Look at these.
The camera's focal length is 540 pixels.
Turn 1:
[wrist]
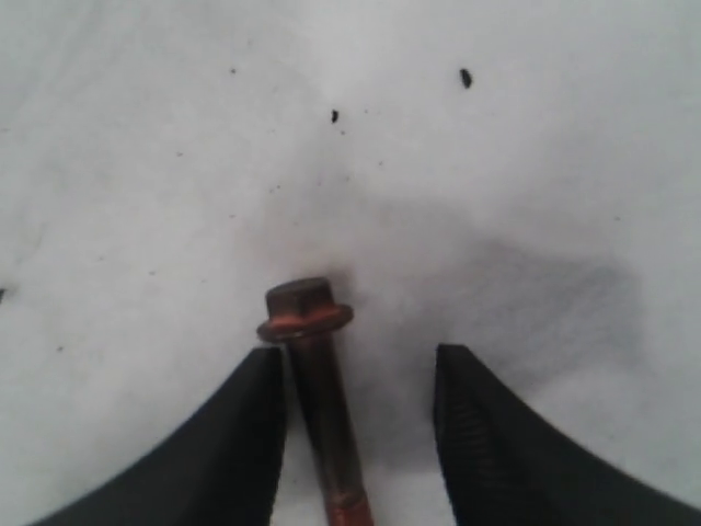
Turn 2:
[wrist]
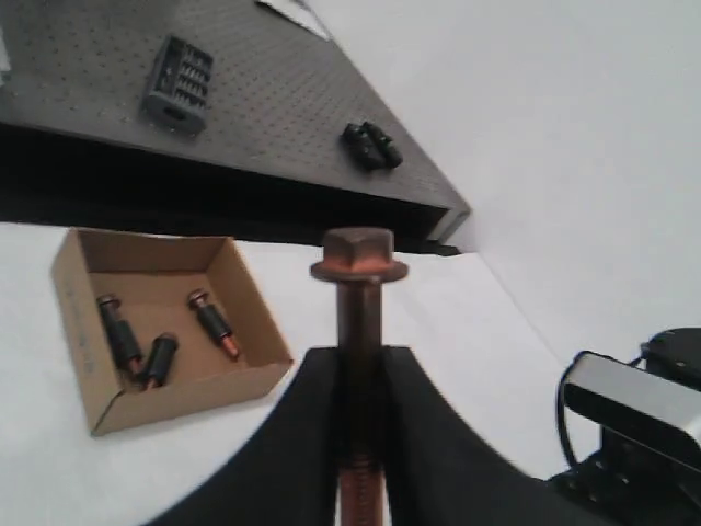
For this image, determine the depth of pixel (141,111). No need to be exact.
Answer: approximately 0.58 meters
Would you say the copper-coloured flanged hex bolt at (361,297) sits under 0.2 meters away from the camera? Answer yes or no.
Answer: yes
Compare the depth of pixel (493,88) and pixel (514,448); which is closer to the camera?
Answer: pixel (514,448)
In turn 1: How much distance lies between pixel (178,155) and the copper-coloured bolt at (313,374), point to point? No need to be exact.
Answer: approximately 0.06 meters
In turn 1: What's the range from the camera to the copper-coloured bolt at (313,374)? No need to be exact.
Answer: approximately 0.11 meters
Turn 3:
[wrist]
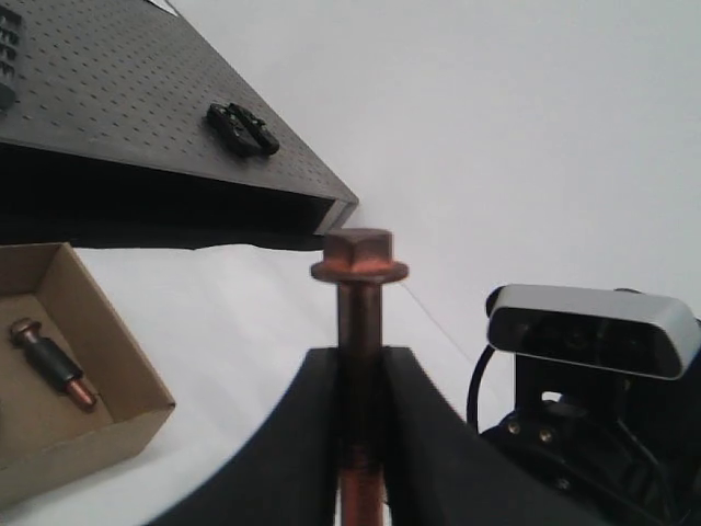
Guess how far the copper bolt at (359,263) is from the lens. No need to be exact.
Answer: approximately 0.10 meters
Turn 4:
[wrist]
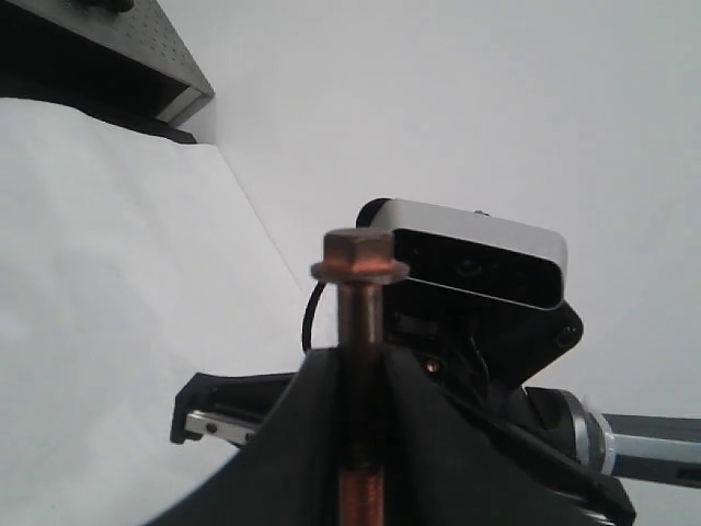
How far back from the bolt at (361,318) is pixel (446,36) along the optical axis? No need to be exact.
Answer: approximately 0.62 meters
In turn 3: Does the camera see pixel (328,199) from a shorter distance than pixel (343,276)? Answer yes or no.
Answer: no
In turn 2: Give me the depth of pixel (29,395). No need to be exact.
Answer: approximately 0.36 meters
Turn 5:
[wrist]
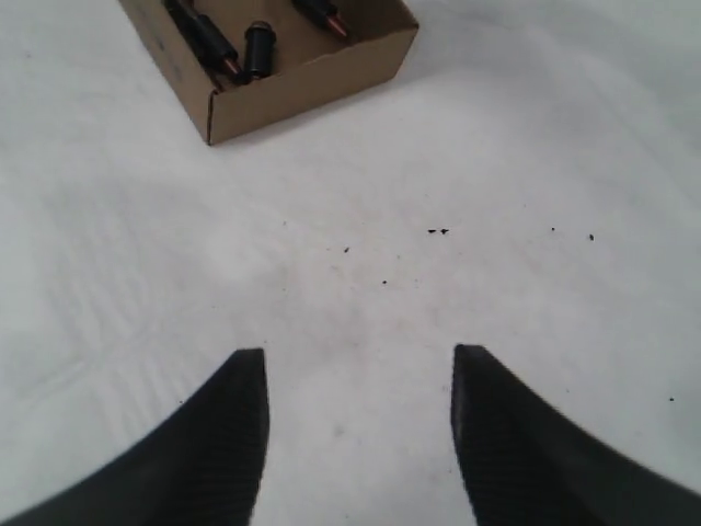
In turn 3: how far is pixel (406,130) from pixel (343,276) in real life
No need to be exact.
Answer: approximately 0.77 meters
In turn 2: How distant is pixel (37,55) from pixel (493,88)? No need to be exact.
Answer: approximately 0.70 meters
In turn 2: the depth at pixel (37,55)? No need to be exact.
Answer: approximately 0.54 meters
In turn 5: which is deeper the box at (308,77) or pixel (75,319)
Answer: the box at (308,77)
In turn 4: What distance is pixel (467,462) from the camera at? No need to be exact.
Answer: approximately 0.07 meters
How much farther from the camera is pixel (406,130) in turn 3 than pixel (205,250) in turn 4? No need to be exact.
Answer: 0.22 meters
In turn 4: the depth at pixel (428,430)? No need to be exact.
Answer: approximately 0.08 meters
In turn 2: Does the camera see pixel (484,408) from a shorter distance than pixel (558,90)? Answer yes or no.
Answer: yes
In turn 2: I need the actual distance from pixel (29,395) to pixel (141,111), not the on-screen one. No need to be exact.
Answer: approximately 0.32 meters
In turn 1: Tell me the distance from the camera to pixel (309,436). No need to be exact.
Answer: approximately 0.11 meters
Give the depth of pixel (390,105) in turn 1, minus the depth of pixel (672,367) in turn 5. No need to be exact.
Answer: -0.23 meters
